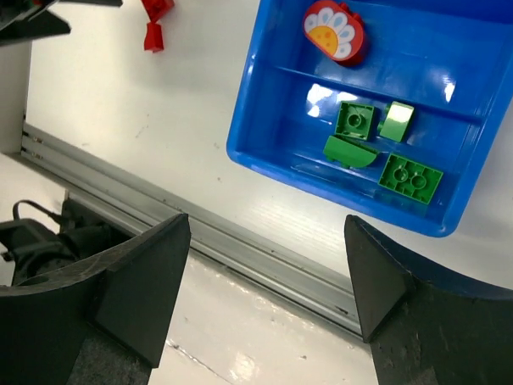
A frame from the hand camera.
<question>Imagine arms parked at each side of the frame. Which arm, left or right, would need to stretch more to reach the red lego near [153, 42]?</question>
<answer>right</answer>
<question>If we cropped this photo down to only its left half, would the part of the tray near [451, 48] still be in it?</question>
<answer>no</answer>
